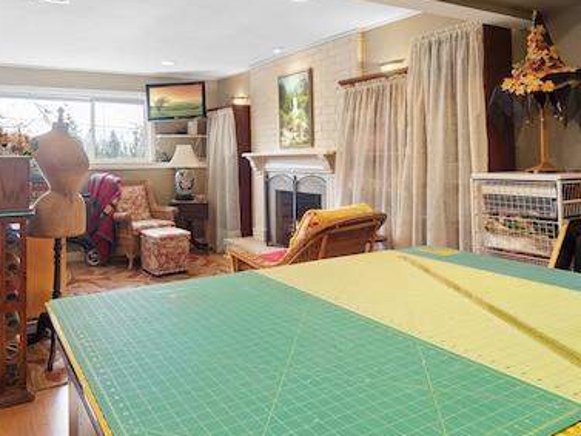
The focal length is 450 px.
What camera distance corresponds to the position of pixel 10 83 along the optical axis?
183 inches

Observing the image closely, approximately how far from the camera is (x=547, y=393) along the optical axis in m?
0.76

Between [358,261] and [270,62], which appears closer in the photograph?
[358,261]

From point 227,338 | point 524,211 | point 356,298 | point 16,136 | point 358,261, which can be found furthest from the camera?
point 524,211

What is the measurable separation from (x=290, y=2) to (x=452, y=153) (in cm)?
156

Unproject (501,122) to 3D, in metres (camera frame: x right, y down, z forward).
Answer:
(1.29, -0.62, 3.06)

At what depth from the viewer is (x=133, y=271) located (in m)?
4.71

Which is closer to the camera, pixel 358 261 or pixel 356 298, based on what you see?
pixel 356 298

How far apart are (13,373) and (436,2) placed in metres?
3.02

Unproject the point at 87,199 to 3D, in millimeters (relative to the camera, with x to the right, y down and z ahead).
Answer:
(-2402, -210, 4969)

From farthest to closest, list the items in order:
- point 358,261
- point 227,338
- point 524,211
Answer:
point 524,211 > point 358,261 > point 227,338

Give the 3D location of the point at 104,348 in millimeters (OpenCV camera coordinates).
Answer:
(-356, 249, 831)

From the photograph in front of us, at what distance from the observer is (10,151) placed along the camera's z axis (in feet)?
7.15

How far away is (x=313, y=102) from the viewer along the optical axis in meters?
4.57

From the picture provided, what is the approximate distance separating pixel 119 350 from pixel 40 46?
425cm

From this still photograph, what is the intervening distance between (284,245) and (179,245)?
1.25m

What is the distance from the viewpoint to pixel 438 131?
10.7ft

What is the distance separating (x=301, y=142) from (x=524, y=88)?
2344 mm

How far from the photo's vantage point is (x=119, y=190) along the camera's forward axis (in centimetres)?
492

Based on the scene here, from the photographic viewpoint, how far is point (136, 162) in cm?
569

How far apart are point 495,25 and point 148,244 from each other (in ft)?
11.4

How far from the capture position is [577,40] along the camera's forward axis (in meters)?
2.94
